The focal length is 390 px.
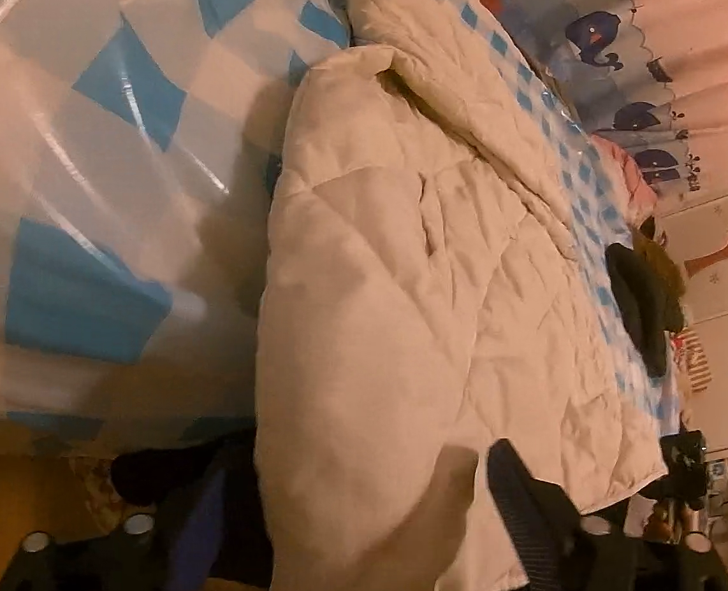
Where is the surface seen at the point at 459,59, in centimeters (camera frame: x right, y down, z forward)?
(9.3, -23.9, 33.7)

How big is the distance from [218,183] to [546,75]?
1.273 meters

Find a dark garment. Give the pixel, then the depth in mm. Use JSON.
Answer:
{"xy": [644, 304], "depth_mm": 881}

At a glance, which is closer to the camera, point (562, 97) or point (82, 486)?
point (82, 486)

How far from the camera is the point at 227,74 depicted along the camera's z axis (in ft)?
0.565

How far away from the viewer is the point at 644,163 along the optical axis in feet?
4.746

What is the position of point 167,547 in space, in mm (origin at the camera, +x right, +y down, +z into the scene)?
(-40, 49, 60)

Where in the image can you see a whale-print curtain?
(589, 35)

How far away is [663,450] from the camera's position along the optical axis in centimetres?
49.7

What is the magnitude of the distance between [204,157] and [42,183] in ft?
0.245

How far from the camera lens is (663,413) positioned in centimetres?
96.5

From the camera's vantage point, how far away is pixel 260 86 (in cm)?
19.5

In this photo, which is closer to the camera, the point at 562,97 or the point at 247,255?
the point at 247,255

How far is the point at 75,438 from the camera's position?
0.177 metres

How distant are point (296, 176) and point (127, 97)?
7.4 cm

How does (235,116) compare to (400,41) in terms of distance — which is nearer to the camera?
(235,116)

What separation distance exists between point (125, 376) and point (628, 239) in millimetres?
1562

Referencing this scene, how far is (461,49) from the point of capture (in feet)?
1.134

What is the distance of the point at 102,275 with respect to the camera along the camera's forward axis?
104 millimetres

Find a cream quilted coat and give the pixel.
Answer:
(430,309)
